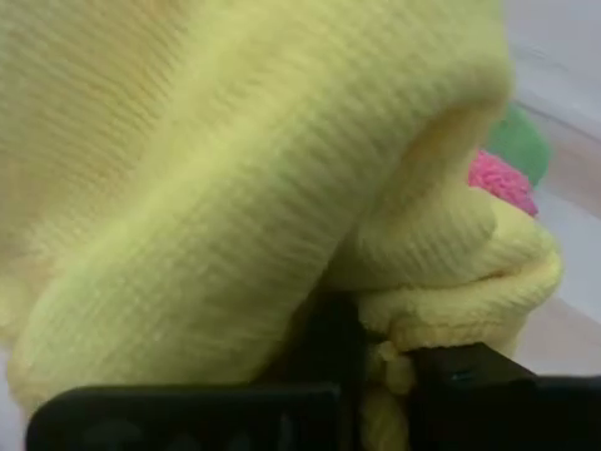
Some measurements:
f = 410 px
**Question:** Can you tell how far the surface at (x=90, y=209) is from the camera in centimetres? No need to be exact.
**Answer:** Estimated at 9 cm.

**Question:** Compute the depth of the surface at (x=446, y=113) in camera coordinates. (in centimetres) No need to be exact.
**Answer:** It's about 7 cm away.

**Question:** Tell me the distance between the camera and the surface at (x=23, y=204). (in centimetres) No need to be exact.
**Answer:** The camera is 10 cm from the surface at (x=23, y=204).

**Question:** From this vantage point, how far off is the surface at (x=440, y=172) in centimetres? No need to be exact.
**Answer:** 7 cm or so.

